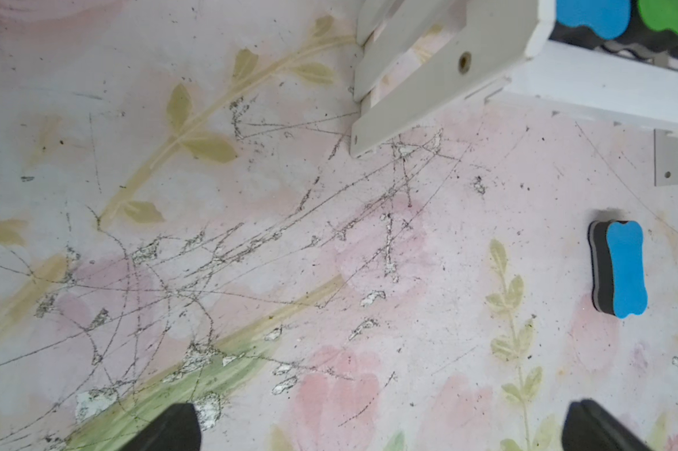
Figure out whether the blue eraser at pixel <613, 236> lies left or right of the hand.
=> Right.
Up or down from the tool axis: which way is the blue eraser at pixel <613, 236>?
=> Down.
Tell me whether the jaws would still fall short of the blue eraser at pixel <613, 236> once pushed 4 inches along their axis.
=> Yes.
